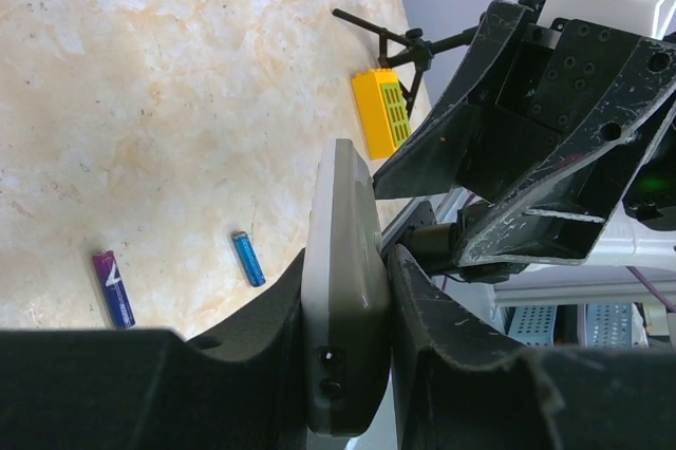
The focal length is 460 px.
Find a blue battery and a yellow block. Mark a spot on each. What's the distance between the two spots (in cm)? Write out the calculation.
Blue battery: at (240, 238), depth ≈ 33.1 cm
Yellow block: at (376, 93), depth ≈ 51.6 cm
Gap across the image ≈ 18.2 cm
Depth gap = 51.6 − 33.1 = 18.5 cm
Distance = √(gap across the image² + depth gap²) = √(18.2² + 18.5²) = 26.0 cm
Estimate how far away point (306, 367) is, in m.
0.098
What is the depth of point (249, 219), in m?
0.352
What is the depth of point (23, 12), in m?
0.232
